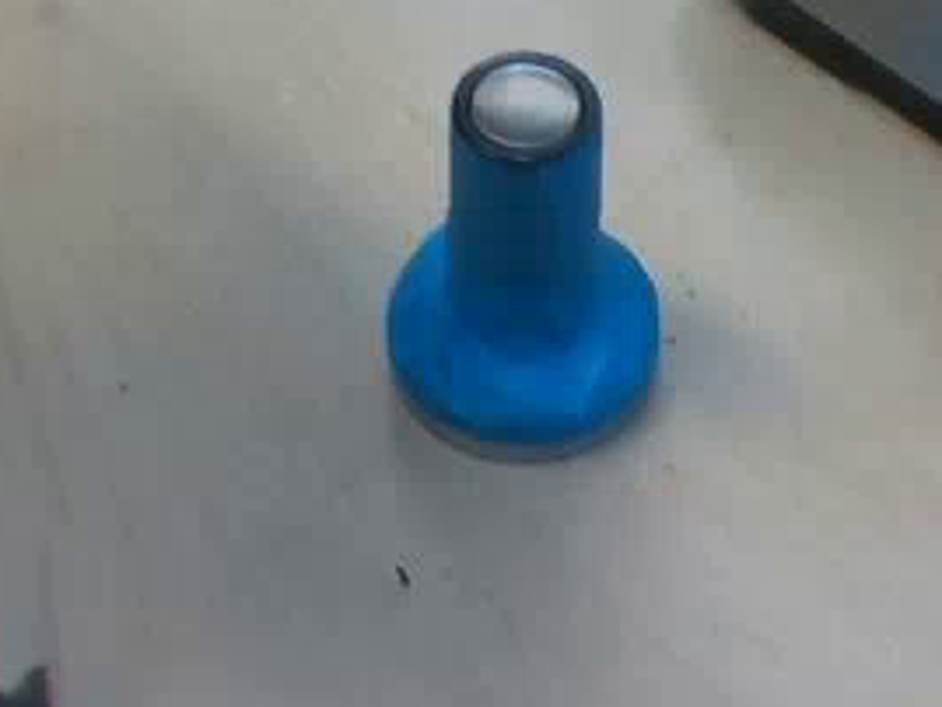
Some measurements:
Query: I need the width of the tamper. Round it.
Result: About 4cm
